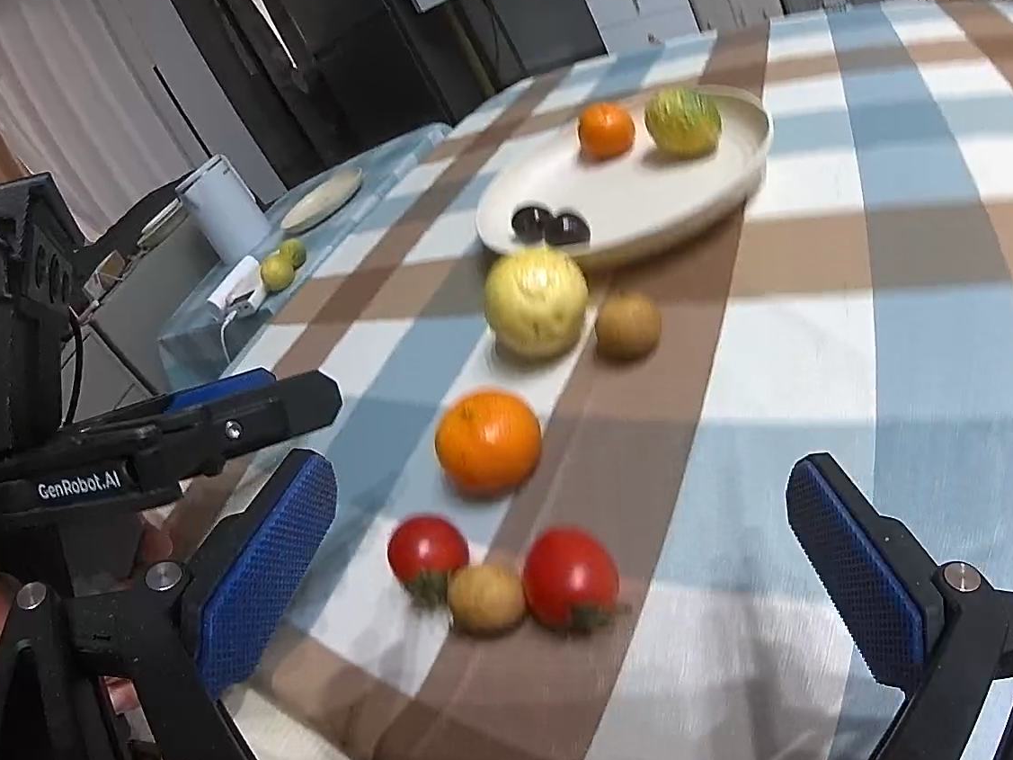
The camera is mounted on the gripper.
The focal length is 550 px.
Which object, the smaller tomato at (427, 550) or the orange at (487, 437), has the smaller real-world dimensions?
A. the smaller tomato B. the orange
A
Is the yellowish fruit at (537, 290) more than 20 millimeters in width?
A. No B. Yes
B
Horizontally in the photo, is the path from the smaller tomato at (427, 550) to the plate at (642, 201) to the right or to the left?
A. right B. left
A
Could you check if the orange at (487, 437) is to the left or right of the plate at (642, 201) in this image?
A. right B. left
B
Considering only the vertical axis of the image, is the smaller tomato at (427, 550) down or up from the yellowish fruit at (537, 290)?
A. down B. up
A
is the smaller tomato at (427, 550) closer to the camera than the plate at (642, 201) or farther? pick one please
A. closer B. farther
A
